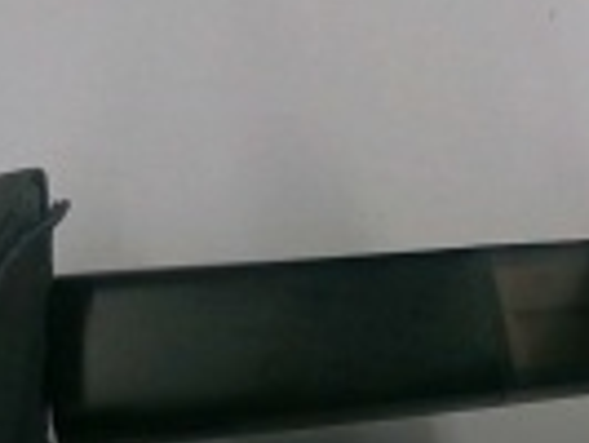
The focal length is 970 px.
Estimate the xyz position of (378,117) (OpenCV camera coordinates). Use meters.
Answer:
(0.013, -0.016, 0.147)

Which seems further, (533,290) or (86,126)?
(86,126)

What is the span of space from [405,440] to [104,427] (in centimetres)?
5.6

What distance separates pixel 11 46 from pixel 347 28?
52 millimetres

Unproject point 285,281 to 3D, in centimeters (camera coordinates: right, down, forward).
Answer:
(-0.1, 0.5, 8.7)

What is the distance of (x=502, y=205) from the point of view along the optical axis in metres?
0.145

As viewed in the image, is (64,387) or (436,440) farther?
(436,440)

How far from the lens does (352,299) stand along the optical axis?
0.285ft

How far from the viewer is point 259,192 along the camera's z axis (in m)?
0.138

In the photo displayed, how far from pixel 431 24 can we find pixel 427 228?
0.037 m

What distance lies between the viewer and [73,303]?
0.276 ft

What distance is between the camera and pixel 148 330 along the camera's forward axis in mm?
84

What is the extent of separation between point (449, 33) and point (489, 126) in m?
0.018

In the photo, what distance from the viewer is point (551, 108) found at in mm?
154

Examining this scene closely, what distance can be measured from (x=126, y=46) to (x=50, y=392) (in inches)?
2.90

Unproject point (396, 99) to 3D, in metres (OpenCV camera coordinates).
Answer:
(0.016, -0.019, 0.149)

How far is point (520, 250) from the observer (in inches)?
3.56

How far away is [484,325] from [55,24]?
0.283ft

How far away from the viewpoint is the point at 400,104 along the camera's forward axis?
149mm

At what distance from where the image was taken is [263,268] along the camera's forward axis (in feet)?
0.289
